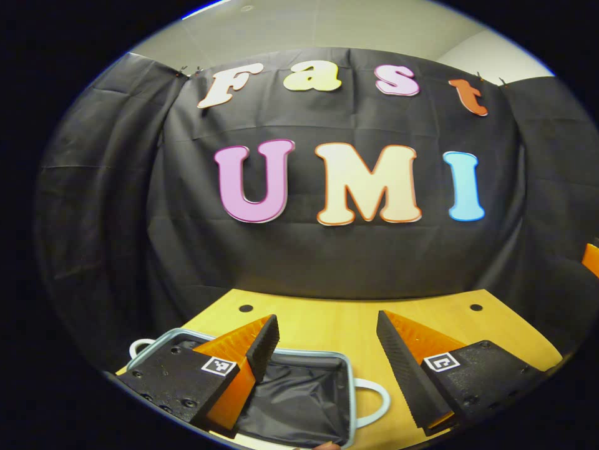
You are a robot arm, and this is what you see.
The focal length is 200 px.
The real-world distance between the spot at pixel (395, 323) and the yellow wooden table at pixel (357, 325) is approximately 0.52 metres.
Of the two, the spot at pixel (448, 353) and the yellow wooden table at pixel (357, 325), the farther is the yellow wooden table at pixel (357, 325).
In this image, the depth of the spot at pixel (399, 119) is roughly 0.56 metres.
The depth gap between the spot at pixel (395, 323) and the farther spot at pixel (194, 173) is 0.63 metres.
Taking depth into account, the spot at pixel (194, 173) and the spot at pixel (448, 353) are 0.91 metres apart.
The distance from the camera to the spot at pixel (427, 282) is 0.61 metres.
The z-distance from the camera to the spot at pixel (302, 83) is 0.62 metres.
